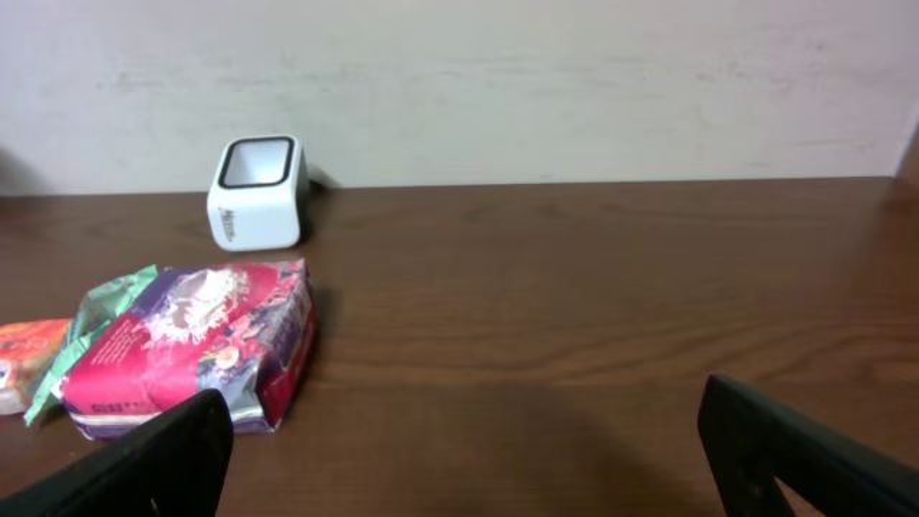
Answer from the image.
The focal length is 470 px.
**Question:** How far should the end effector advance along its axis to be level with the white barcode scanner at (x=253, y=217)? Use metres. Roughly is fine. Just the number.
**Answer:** 0.36

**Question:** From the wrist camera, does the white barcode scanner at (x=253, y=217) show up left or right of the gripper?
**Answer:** left

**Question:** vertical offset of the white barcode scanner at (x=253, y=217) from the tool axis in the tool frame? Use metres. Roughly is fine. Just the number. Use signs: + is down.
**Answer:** 0.09

